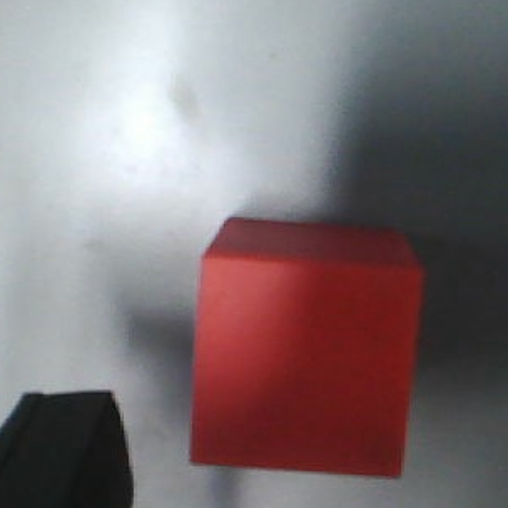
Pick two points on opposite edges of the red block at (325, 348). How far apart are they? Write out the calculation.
Physical size ~ 3.4 cm
Edge pixels: (195, 339), (415, 355)
Size in the image = sqrt((415 - 195)**2 + (355 - 339)**2) = 221 px
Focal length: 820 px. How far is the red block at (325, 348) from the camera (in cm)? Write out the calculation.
Depth = focal length * physical size / size in the image = 820 * 3.4 / 221 = 12.6 cm
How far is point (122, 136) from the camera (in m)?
0.155
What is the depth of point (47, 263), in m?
0.160
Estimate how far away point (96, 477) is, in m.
0.112
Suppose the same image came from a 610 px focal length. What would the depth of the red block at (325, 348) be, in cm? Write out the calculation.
Depth = focal length * physical size / size in the image = 610 * 3.4 / 221 = 9.4 cm
